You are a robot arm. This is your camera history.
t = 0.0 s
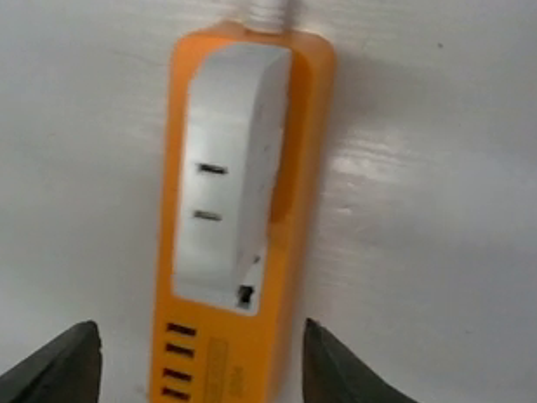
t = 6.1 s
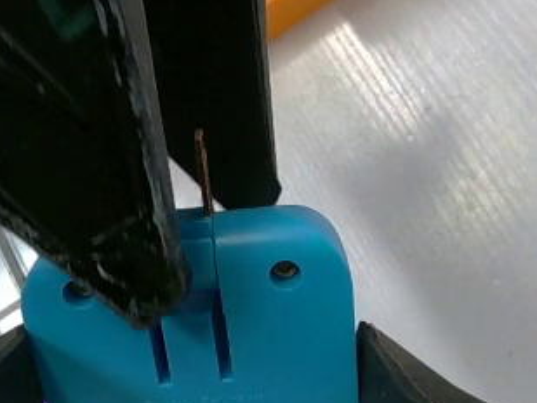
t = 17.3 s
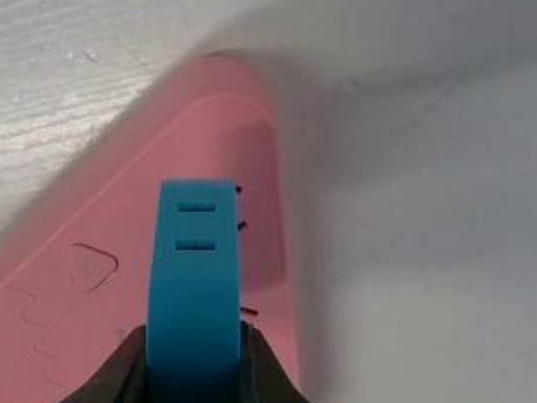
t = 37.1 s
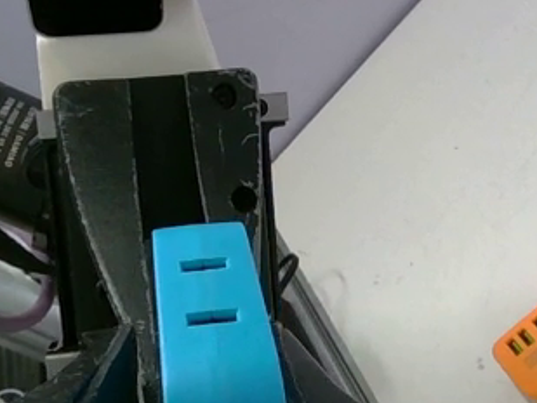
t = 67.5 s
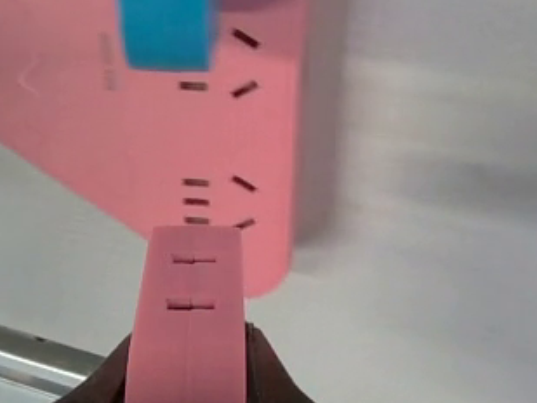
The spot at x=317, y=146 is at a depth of 22 cm.
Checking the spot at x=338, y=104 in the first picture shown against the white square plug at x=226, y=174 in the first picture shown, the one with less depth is the white square plug at x=226, y=174 in the first picture shown.
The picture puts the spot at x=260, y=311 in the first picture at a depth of 25 cm.
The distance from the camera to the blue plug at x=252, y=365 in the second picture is 13 cm.
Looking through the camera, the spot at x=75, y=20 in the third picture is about 19 cm away.
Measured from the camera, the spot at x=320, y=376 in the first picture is 12 cm away.
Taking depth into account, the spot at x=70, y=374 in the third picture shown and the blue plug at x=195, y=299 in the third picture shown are 11 cm apart.
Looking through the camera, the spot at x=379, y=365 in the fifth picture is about 25 cm away.
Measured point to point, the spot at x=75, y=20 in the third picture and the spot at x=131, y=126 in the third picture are 3 cm apart.
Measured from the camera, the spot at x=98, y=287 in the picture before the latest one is 20 cm away.
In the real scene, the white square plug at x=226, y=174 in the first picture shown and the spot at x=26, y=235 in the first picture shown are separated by 17 cm, point to point.
